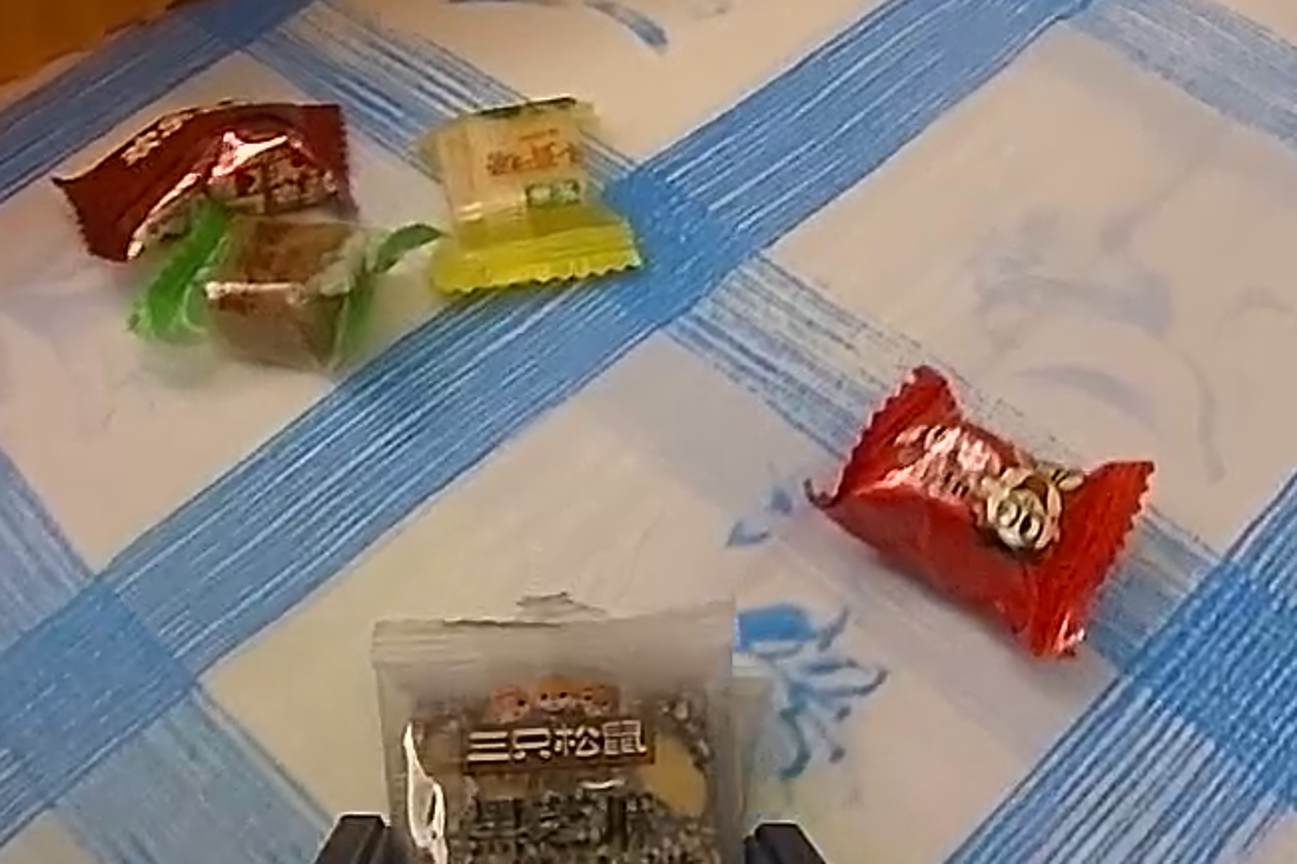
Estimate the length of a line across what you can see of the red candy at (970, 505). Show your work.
Physical size ≈ 3.7 cm
Edges: (853, 454), (1113, 568)
Apparent size = √((1113 - 853)² + (568 - 454)²) = 284 px
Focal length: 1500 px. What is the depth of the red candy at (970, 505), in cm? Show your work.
Depth = focal length × physical size / apparent size = 1500 × 3.7 / 284 = 19.5 cm
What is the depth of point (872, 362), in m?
0.222
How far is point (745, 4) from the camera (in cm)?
27.7
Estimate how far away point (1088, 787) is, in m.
0.178
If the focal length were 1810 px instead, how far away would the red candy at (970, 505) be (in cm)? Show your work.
Depth = focal length × physical size / apparent size = 1810 × 3.7 / 284 = 23.6 cm
